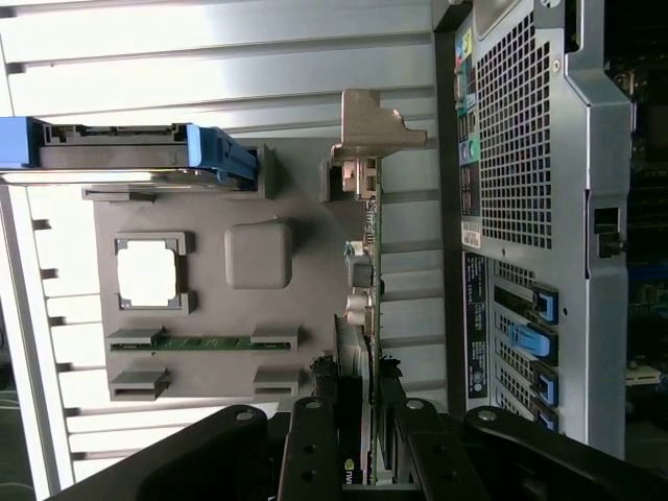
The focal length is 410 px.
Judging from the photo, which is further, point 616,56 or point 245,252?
point 616,56

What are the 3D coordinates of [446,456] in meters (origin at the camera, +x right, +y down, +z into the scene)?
(0.022, 0.039, 0.078)

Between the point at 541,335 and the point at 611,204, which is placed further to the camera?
the point at 541,335

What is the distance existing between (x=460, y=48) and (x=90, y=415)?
0.412 m

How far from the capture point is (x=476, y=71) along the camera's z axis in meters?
0.261

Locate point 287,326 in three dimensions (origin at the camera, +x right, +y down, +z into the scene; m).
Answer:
(-0.037, 0.057, 0.334)

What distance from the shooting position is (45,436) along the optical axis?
1.138 ft

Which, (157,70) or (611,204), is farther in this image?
(157,70)

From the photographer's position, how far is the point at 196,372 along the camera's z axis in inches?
13.30

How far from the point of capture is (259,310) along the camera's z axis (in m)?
0.332

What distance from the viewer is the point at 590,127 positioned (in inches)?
6.10

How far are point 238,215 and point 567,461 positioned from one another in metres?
0.281

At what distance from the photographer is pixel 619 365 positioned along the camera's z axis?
0.544 ft

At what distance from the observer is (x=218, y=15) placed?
306 millimetres

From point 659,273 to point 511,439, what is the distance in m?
0.307

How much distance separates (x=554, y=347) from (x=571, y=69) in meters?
0.121

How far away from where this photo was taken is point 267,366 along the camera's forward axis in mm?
338
